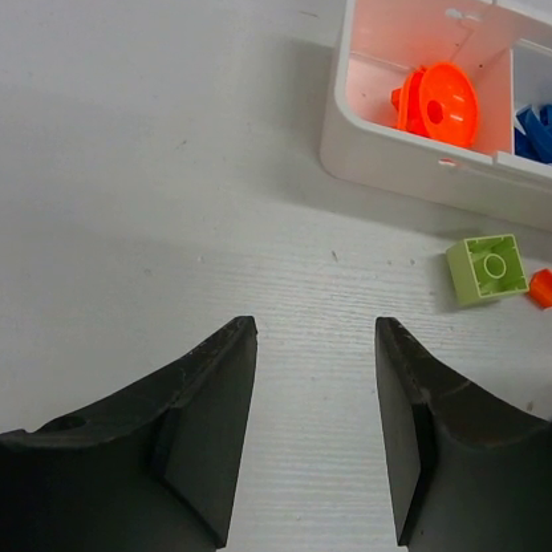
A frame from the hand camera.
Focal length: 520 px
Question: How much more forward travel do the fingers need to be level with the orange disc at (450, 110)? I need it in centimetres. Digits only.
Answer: 16.1

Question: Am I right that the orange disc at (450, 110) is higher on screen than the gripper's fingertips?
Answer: yes

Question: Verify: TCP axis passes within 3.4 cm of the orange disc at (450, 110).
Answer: no

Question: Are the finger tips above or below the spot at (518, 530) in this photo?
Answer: above

